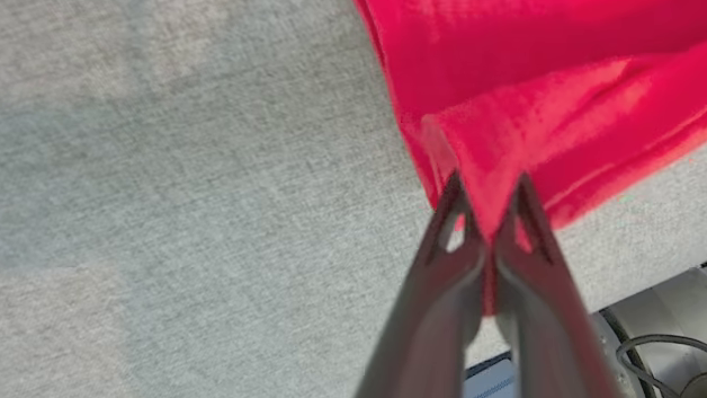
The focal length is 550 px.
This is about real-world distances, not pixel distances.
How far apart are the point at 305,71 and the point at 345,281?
0.072 metres

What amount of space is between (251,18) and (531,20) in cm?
6.8

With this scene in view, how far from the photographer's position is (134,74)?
0.418 feet

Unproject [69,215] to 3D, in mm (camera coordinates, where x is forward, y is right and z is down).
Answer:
(146, -66, 3)

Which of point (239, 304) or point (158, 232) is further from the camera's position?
point (239, 304)

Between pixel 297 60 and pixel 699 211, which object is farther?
pixel 699 211

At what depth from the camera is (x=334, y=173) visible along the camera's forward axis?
0.151 meters

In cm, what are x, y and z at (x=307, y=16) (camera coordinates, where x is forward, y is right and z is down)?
(12.5, -1.0, -4.1)

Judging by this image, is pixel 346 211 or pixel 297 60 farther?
pixel 346 211

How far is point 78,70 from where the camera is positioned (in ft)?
0.411

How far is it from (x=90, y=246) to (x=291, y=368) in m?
0.078

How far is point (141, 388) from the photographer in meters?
0.188

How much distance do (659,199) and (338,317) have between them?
0.123m

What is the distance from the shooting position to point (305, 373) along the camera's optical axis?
0.662 ft

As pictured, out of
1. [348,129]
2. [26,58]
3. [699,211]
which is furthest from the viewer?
[699,211]

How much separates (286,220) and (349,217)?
0.057ft

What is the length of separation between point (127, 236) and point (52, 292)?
25 mm

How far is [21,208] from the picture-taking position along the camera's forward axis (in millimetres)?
142

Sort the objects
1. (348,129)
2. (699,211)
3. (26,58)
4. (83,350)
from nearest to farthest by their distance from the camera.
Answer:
1. (26,58)
2. (348,129)
3. (83,350)
4. (699,211)

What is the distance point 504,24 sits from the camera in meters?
0.133

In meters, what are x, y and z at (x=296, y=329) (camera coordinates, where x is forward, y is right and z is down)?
(0.186, -0.017, 0.041)

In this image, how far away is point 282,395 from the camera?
207mm

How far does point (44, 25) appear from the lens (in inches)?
4.69
